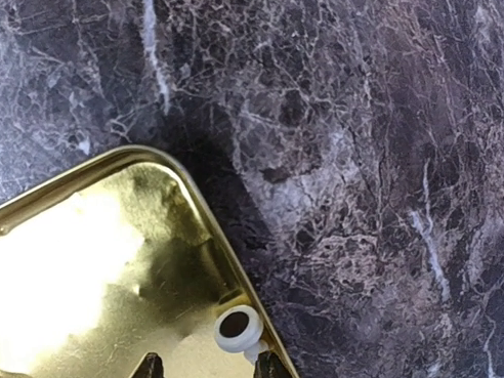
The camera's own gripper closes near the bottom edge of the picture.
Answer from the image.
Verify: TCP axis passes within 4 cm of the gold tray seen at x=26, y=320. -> no
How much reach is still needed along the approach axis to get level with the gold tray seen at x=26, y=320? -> 13 mm
